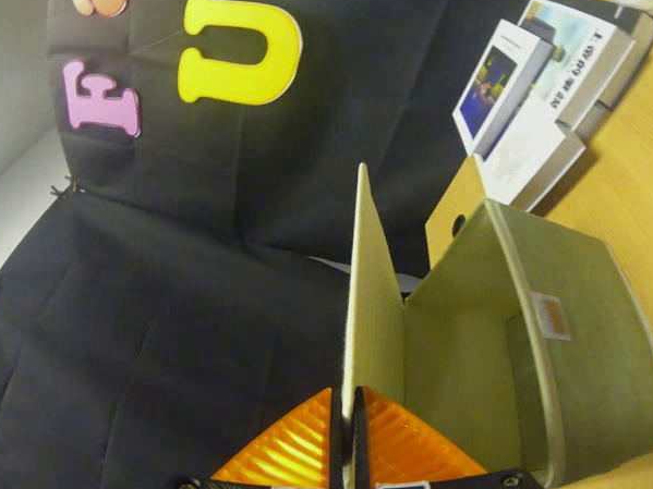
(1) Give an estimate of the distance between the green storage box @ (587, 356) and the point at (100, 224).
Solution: 122 centimeters
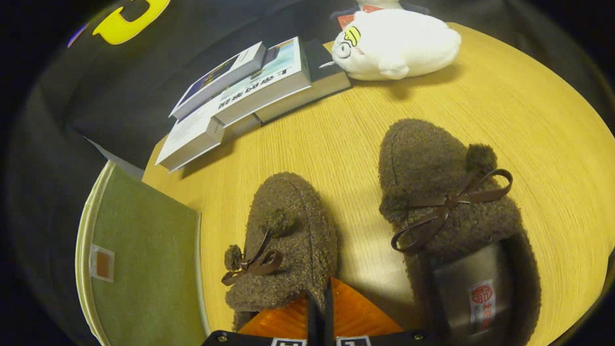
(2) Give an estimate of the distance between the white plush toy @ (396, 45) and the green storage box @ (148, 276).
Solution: 43 centimeters
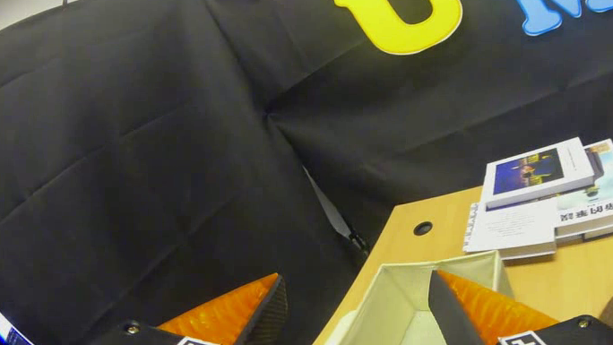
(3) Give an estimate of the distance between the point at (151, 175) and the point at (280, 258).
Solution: 52 centimeters
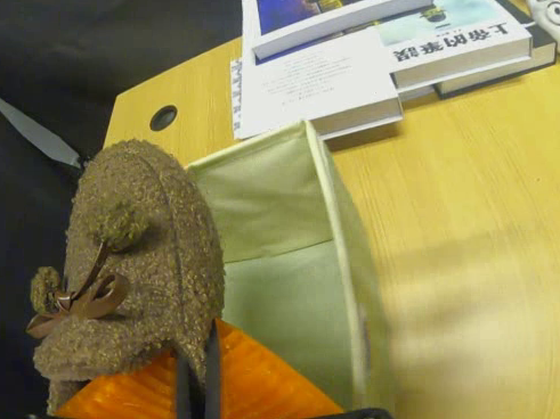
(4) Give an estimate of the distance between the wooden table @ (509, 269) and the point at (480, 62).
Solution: 23 centimeters
